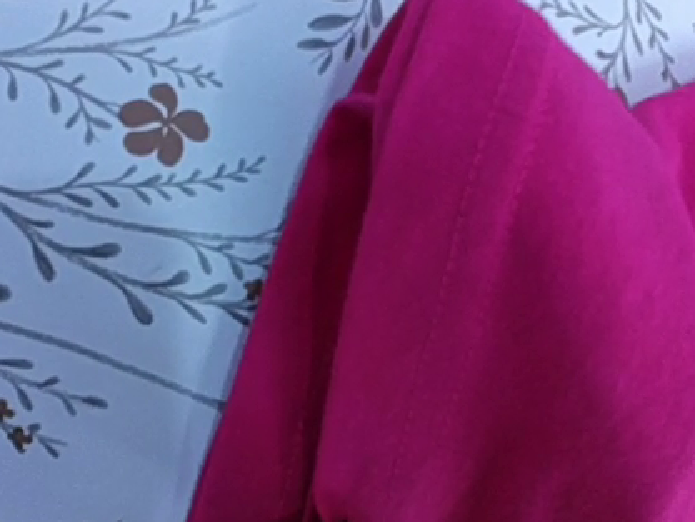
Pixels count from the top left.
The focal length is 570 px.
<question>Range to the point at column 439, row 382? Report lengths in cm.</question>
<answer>8.7</answer>
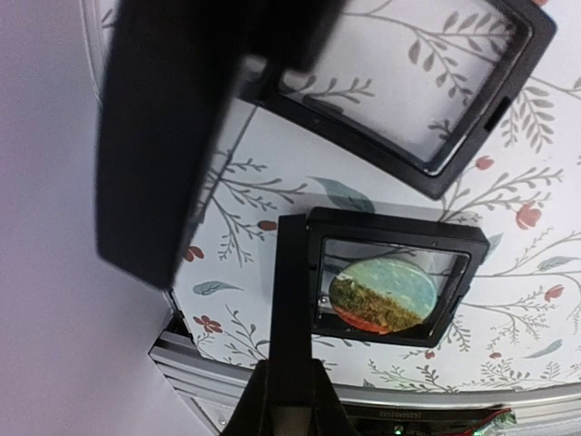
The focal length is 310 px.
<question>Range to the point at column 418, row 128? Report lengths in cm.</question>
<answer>9.1</answer>
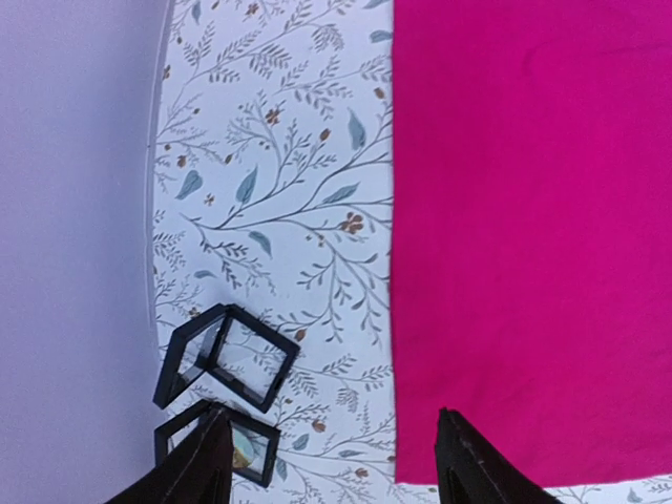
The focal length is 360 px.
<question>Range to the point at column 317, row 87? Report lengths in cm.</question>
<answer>25.3</answer>
